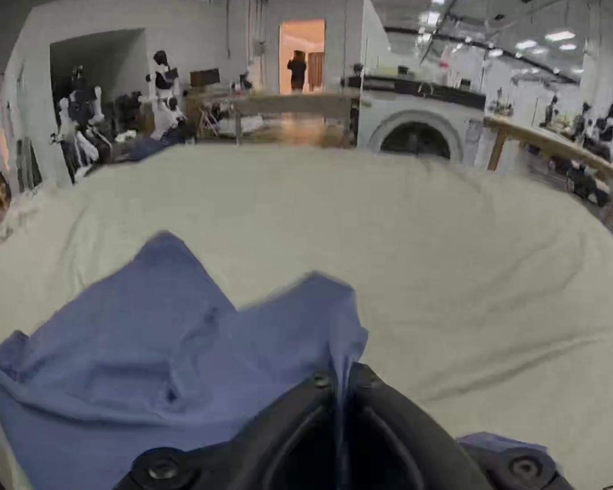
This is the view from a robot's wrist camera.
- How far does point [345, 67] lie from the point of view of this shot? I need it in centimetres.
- 483.4 centimetres
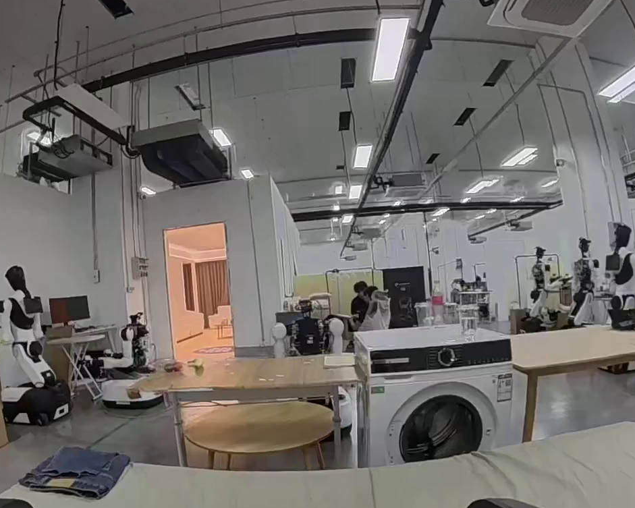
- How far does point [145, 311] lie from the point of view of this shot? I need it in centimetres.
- 612.9 centimetres
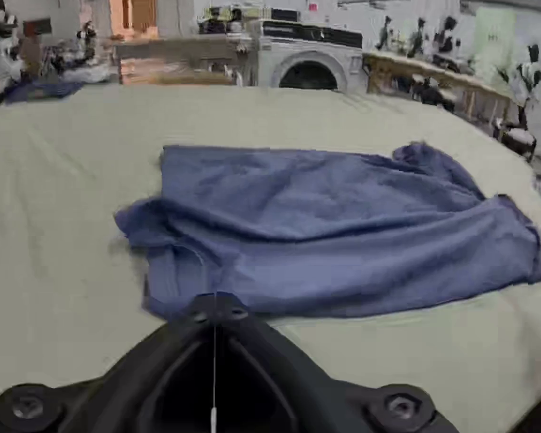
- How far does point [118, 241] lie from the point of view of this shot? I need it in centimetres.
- 26.3 centimetres
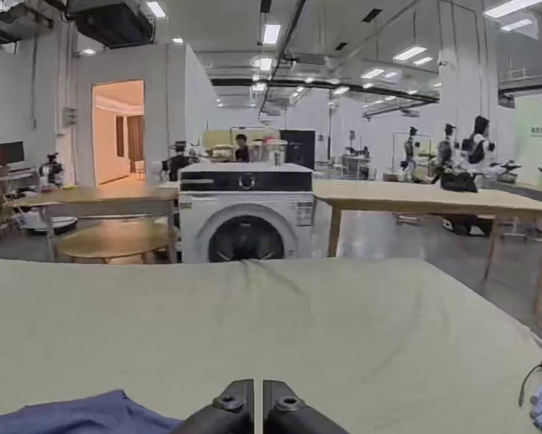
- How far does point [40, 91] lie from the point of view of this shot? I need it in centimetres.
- 475.6 centimetres
